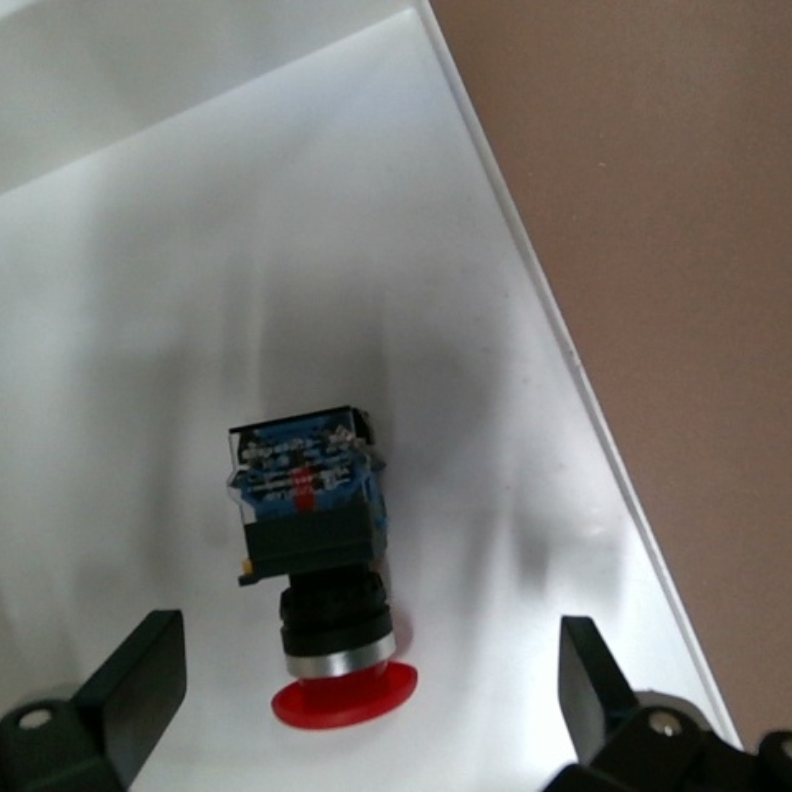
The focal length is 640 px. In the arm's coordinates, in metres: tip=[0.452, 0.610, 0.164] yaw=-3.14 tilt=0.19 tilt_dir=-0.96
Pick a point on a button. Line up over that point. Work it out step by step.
Button: at (307, 495)
Going straight down, the gripper lands at: (378, 629)
Error right in the image ≈ -0.018 m
Error up in the image ≈ 0.034 m
Image right, in the arm's axes = (cos(yaw), sin(yaw)) = (cos(-3.14), sin(-3.14)) = (-1.000, -0.002)
Image up, in the arm's axes = (-sin(yaw), cos(yaw)) = (0.002, -1.000)
Move = error right × image right + error up × image up = -0.018 × (-1.000, -0.002) + 0.034 × (0.002, -1.000) = (0.018, -0.034) m
New position = tip + move = (0.452, 0.610) + (0.018, -0.034) = (0.470, 0.576) m
Length of the move = √(0.018² + (-0.034)²) = 0.038 m
Lined up already (within 0.02 m)? 0.038 ≥ 0.02, so no
